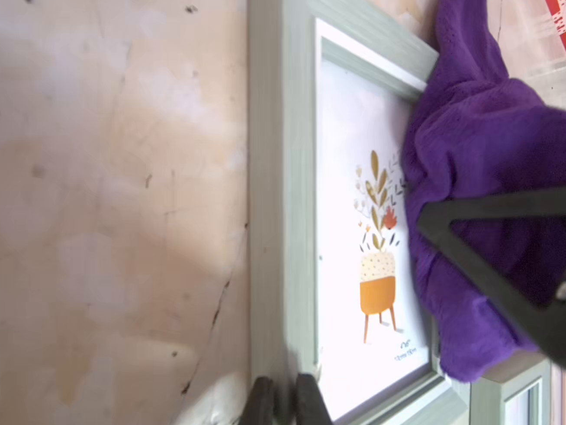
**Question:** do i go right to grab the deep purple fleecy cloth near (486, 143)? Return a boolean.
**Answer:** True

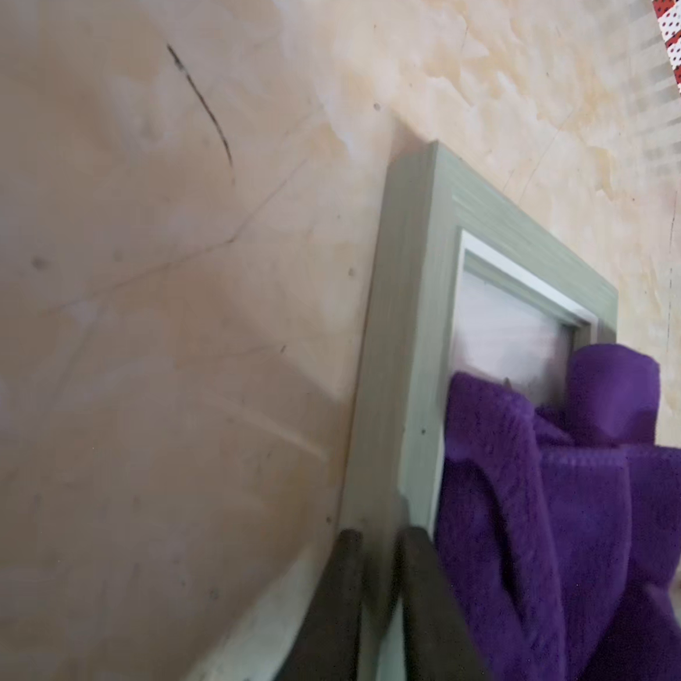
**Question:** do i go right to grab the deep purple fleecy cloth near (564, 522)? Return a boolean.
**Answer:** True

